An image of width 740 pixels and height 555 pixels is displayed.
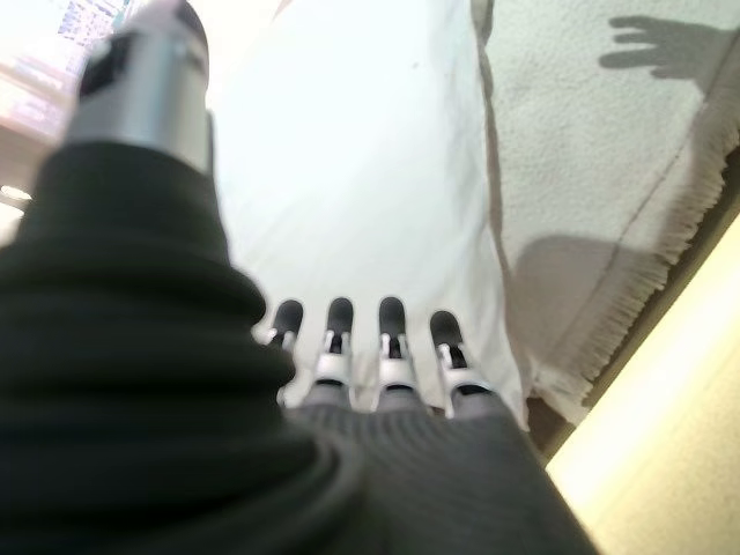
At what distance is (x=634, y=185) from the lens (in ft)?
1.23

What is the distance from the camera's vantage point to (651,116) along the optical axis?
0.37 metres

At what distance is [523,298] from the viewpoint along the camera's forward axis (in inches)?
16.09

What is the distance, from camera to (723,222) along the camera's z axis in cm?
37.4

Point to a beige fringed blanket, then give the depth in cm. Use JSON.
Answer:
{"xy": [601, 198], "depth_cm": 38.6}

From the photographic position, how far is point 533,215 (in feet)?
1.34

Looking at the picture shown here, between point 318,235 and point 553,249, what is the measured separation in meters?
0.30

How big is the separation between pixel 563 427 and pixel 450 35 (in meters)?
0.51

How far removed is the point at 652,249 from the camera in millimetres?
383

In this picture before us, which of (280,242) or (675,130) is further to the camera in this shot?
(280,242)

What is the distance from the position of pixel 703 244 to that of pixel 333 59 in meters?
0.57

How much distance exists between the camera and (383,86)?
18.83 inches

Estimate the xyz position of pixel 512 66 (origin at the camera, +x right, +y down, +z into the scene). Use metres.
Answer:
(0.215, -0.268, 0.421)

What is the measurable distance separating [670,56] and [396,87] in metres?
0.30

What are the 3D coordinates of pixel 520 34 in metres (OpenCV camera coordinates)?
(0.225, -0.308, 0.418)

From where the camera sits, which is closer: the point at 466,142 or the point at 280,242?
the point at 466,142

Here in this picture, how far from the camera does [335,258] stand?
476mm
